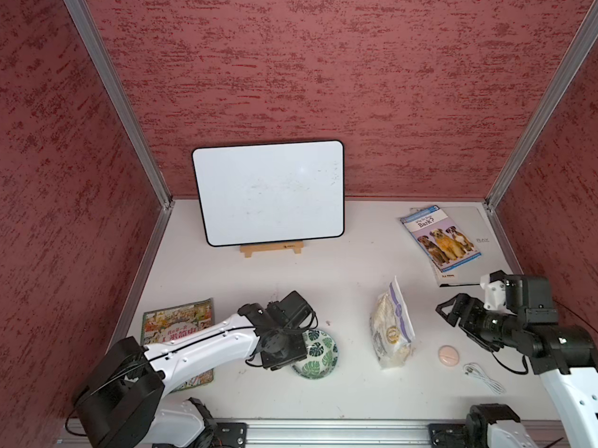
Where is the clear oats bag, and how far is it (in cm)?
(393, 334), 76.7 cm
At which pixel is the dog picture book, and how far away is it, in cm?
(449, 249), 106.4 cm
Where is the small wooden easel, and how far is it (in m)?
(297, 246), 1.069 m
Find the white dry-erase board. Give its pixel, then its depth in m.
(255, 193), 0.975 m
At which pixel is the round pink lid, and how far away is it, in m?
(448, 355), 0.871 m
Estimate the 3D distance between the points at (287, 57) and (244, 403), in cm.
86.7
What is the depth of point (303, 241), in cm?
106.6
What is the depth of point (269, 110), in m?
1.00
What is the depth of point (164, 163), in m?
1.16
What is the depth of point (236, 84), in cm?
94.0
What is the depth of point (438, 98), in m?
0.97
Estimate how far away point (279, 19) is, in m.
0.81
